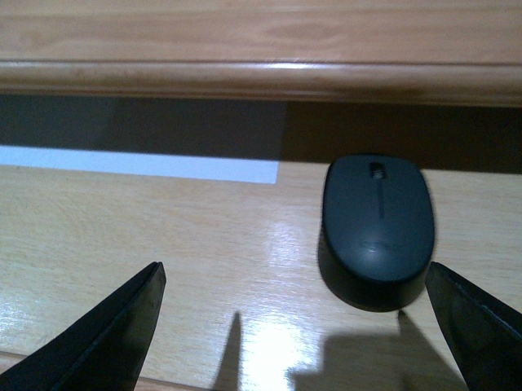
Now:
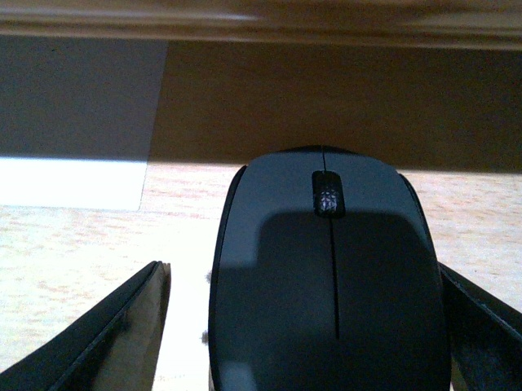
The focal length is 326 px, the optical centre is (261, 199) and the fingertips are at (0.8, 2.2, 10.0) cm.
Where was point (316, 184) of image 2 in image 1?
[372, 167]
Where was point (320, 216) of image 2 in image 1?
[374, 179]
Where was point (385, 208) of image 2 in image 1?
[406, 177]
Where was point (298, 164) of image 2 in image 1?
[362, 159]
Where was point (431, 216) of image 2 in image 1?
[437, 192]
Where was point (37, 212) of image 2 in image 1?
[223, 183]
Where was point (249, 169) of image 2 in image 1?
[337, 161]
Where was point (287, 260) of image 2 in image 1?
[358, 196]
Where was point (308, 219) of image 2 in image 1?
[368, 180]
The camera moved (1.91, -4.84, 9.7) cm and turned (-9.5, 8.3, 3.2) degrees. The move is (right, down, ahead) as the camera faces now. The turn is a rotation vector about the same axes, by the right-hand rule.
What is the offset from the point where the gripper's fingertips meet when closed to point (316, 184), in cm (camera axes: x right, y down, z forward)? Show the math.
Match in image 1: (372, 167)
Lens distortion: small
With the camera's turn undone = (372, 167) rotated by (9.5, -8.3, -3.2) degrees = (321, 108)
Disparity in y = 108 - 184 = -76 px
Pixels from centre = 108 - 199 = -91 px
Depth = (focal length * move down - pixels from centre * move ahead) / disparity = (326 * (-4.84) - (-91) * 9.7) / (-76) = (-1577.84 - (-882.7)) / (-76) = -695.14 / (-76) = 9.1 cm
Right of the camera = (x - centre x) * depth / focal length = (316 - 261) * 9.1 / 326 = 1.5 cm
Down from the camera = (y - centre y) * depth / focal length = (184 - 199) * 9.1 / 326 = -0.4 cm
Offset = (right, down, depth) - fingertips = (1.5, -0.4, 9.1) - (0.8, 2.2, 10.0) = (0.7, -2.6, -0.9) cm
Would closing now pinch that exact spot? no
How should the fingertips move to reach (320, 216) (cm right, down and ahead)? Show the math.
Match in image 1: (374, 179)
Lens distortion: small
With the camera's turn undone = (374, 179) rotated by (9.5, -8.3, -3.2) degrees = (323, 120)
Disparity in y = 120 - 216 = -96 px
Pixels from centre = 120 - 199 = -79 px
Depth = (focal length * move down - pixels from centre * move ahead) / disparity = (326 * (-4.84) - (-79) * 9.7) / (-96) = (-1577.84 - (-766.3)) / (-96) = -811.54 / (-96) = 8.5 cm
Right of the camera = (x - centre x) * depth / focal length = (320 - 261) * 8.5 / 326 = 1.5 cm
Down from the camera = (y - centre y) * depth / focal length = (216 - 199) * 8.5 / 326 = 0.4 cm
Offset = (right, down, depth) - fingertips = (1.5, 0.4, 8.5) - (0.8, 2.2, 10.0) = (0.7, -1.8, -1.5) cm
Would closing now pinch that exact spot? no
